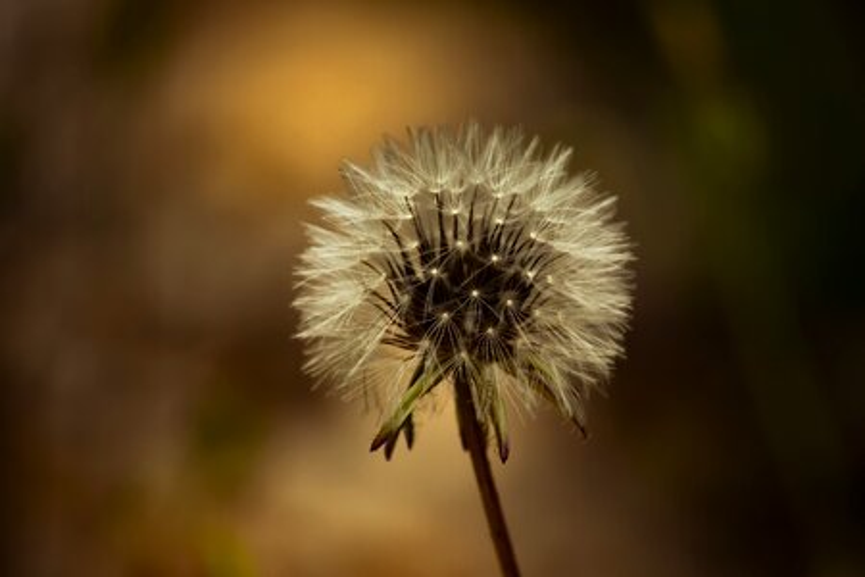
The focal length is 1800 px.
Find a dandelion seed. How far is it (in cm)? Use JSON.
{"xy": [458, 262], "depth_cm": 21.6}
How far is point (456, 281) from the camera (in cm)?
21.5
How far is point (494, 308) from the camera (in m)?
0.215
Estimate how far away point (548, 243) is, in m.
0.222
